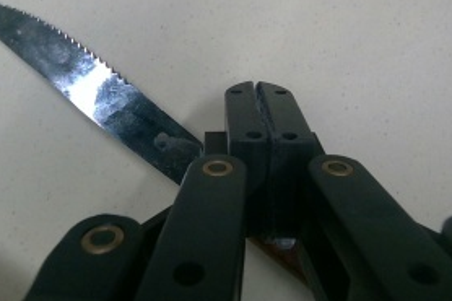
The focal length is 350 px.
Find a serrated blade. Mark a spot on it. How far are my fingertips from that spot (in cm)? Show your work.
Where the fingertips would meet: at (263, 147), depth ≈ 11.2 cm
Serrated blade: at (82, 82), depth ≈ 10.5 cm
Ahead = object depth − fingertip depth = 10.5 − 11.2 = -0.7 cm
Right of the fingertips ≈ -5.5 cm
Down from the fingertips ≈ -2.0 cm
Distance = √(ahead² + right² + down²) = √((-0.7)² + (-5.5)² + (-2.0)²) = 5.9 cm
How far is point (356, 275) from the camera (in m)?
0.052
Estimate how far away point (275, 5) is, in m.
0.115
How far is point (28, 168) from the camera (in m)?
0.100
